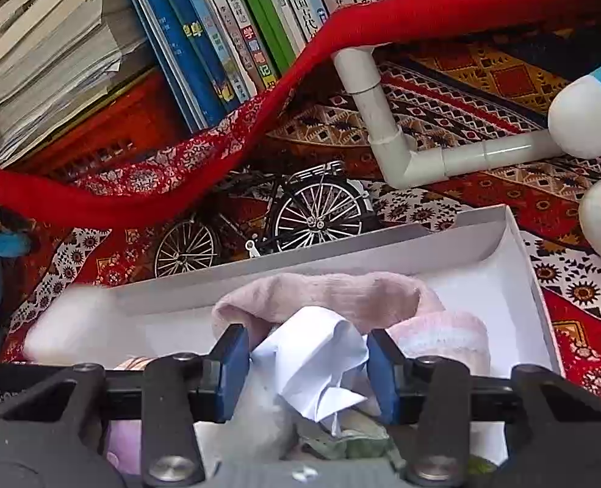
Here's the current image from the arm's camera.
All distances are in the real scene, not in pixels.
**How far does point (461, 216) sit from point (8, 355)? Answer in a sentence.**
The vector from point (8, 355) to point (461, 216) has a length of 0.417 m.

**Looking at this photo, is point (525, 47) farther from the camera than point (200, 402)?**
yes

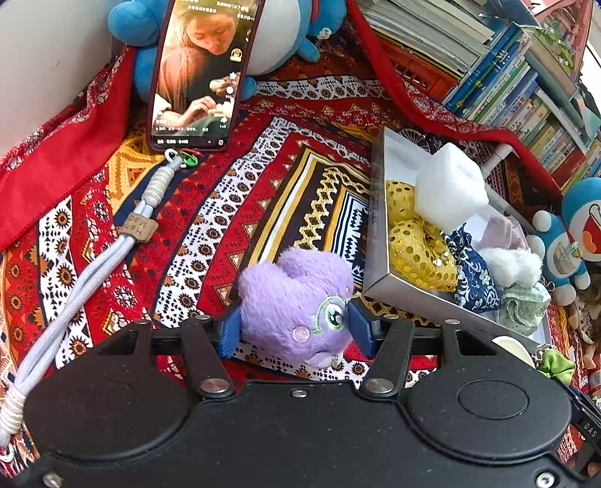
**How far does point (177, 199) sit from point (453, 370)? Answer in a sentence.**
The vector from point (453, 370) to point (177, 199) has a length of 0.198 m.

**Looking at this photo, is point (315, 299) farther from the camera than point (177, 199)?**
no

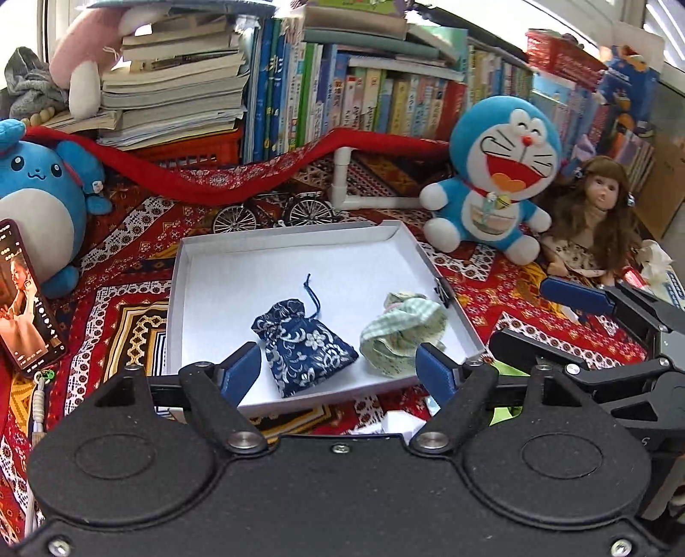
**How far does point (427, 114) sit from point (201, 68)? Answer in a sentence.**
The vector from point (201, 68) to point (427, 114) has a length of 0.377 m.

**Looking at this photo, is point (427, 114) farther from the camera than point (144, 199)?**
yes

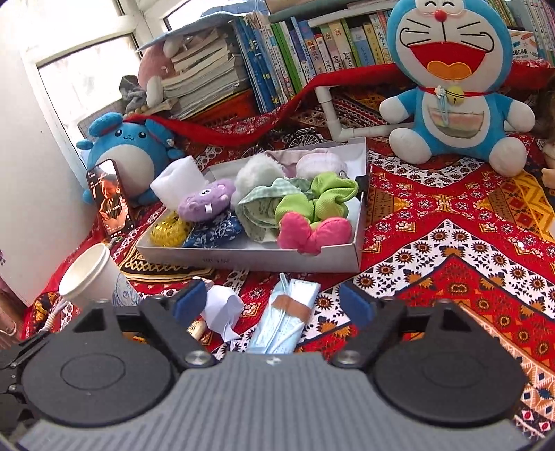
**How far does point (333, 72) sit from point (331, 162)? Answer in a sentence.**
The vector from point (331, 162) to point (333, 72) has a length of 0.207 m.

**Looking at this photo, is point (147, 56) farther from the camera than point (111, 261)?**
yes

